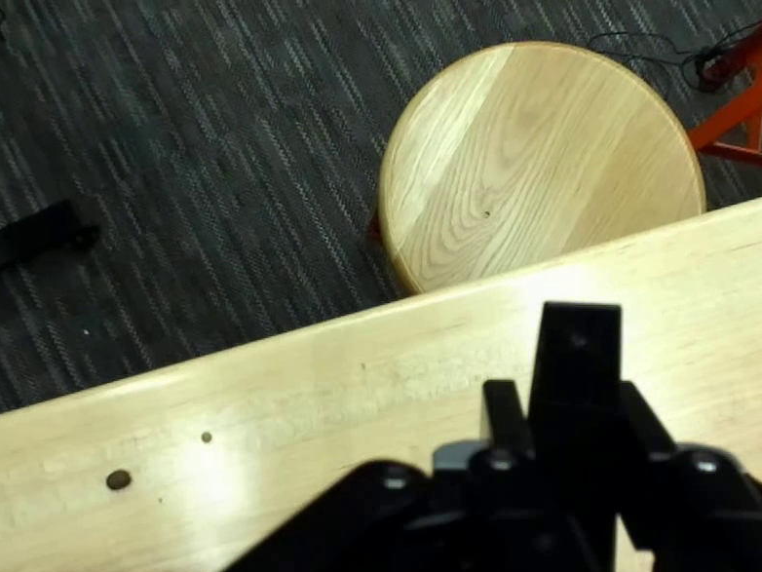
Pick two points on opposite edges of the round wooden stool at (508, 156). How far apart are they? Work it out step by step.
True span ≈ 32.2 cm
Opposite edges: (378, 195), (669, 108)
Span in the image = √((669 - 378)² + (195 - 108)²) = 304 px
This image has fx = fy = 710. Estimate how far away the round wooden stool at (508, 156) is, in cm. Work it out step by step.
Depth = focal length × true span / span in the image = 710 × 32.2 / 304 = 75.2 cm
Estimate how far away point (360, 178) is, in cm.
142.9
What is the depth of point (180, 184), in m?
1.379
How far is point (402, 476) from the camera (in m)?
0.118
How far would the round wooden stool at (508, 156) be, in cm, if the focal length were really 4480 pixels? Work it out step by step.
Depth = focal length × true span / span in the image = 4480 × 32.2 / 304 = 474.5 cm
